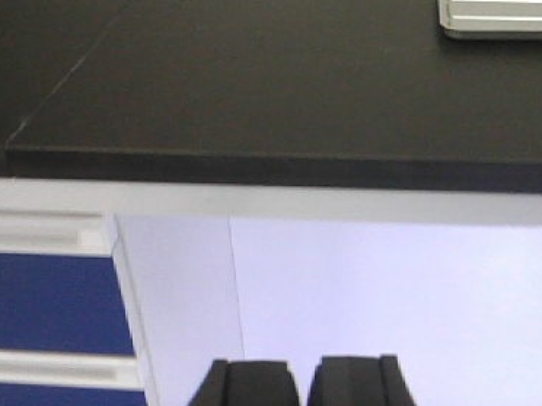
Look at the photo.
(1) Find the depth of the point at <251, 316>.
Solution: 41.9 inches.
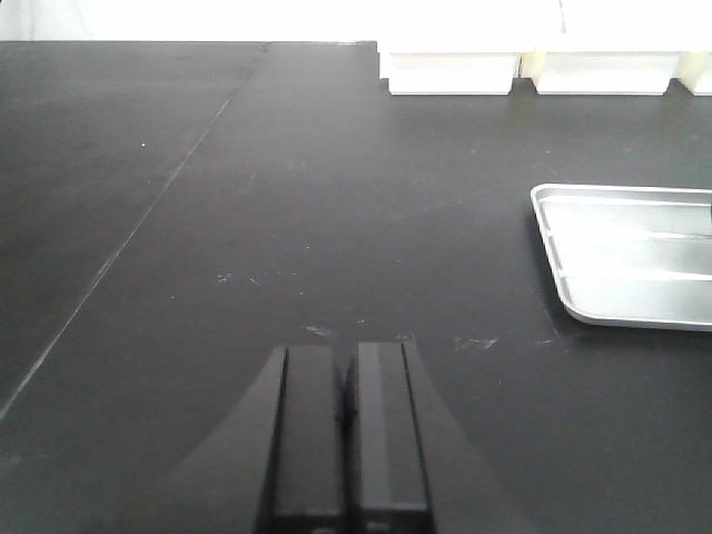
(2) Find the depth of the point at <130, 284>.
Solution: 14.2 inches.
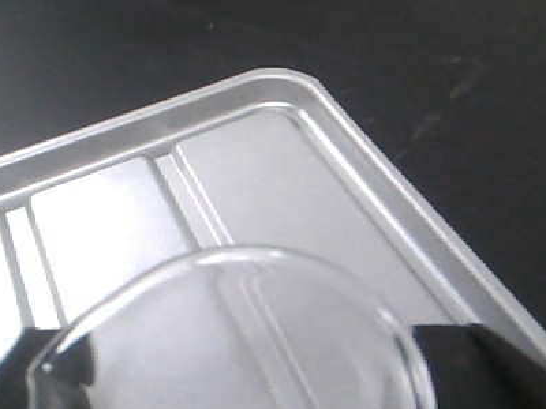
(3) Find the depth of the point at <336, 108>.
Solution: 7.9 inches.
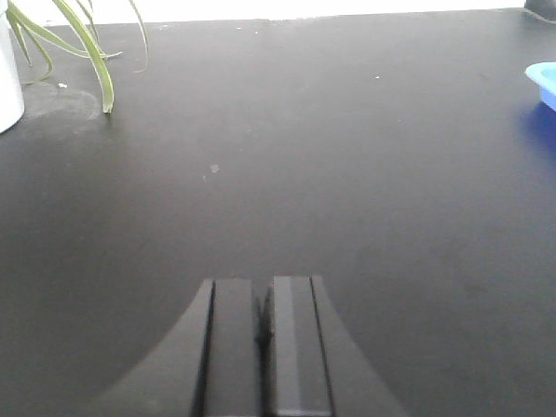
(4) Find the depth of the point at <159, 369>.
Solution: 3.2 inches.
